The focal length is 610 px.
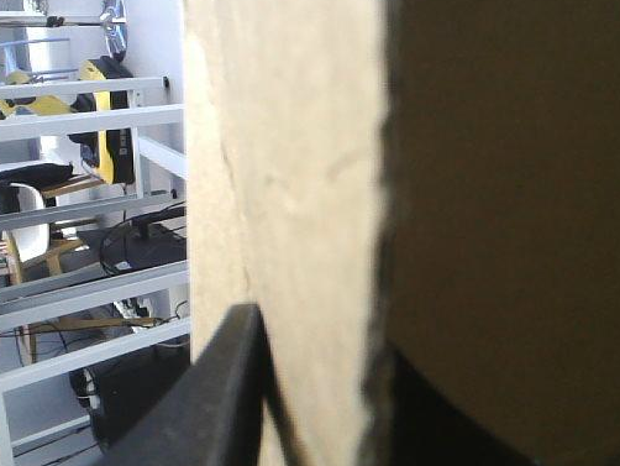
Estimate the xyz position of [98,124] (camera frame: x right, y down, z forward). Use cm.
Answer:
(-88.2, -45.3, 250.3)

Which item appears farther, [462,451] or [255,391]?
[255,391]

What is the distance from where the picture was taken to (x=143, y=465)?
7.0 cm

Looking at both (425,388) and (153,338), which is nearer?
(425,388)

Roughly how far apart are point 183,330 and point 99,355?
13.83 inches

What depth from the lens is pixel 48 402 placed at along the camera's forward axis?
3.25 metres

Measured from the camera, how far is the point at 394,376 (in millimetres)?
90

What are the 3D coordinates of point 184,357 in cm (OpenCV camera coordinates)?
(-56.3, 55.8, 278.0)

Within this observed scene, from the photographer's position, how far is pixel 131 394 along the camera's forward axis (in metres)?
2.71

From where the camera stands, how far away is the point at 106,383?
2.64 meters

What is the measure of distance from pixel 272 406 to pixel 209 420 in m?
0.03

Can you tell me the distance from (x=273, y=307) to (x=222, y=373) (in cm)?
1.3

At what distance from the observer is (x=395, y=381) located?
88mm

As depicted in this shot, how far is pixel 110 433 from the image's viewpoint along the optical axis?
8.829 feet

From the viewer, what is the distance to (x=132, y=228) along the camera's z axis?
344.7 cm
